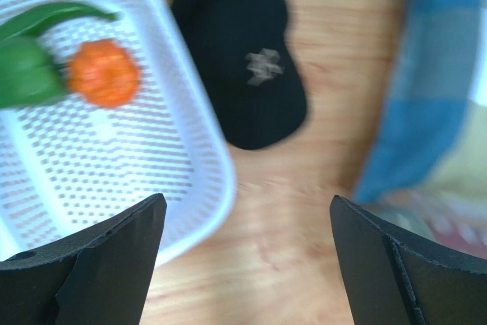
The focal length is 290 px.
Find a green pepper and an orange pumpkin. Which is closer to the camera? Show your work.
Green pepper: pixel (14, 71), depth ~ 30.2 cm
Orange pumpkin: pixel (104, 72), depth ~ 33.4 cm
Depths: 30.2 < 33.4
Answer: green pepper
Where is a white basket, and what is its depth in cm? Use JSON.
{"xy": [112, 183], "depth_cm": 38.9}
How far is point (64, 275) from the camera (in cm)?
6.8
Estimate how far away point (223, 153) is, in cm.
34.5
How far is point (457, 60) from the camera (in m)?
0.400
